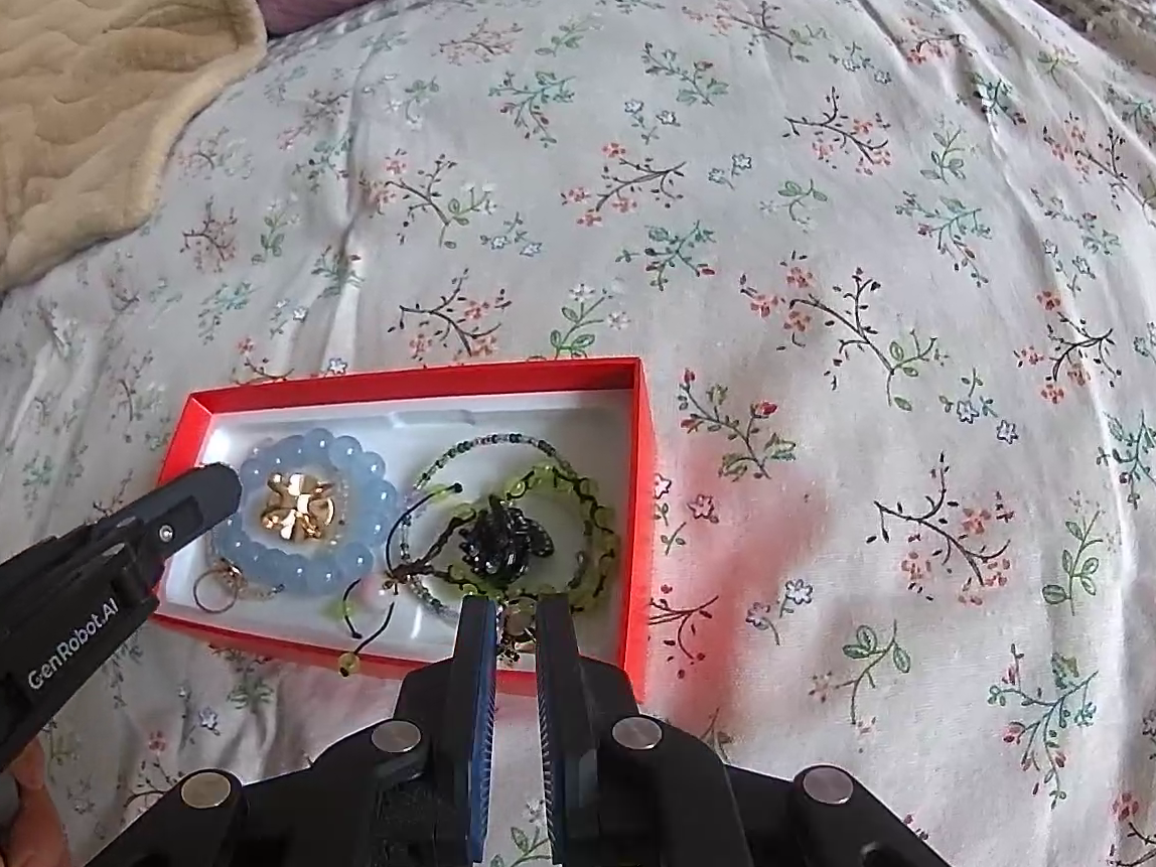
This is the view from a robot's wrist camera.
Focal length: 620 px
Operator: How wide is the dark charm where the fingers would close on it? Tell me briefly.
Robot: 0.022 meters or so.
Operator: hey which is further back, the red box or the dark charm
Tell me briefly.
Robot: The red box, by depth.
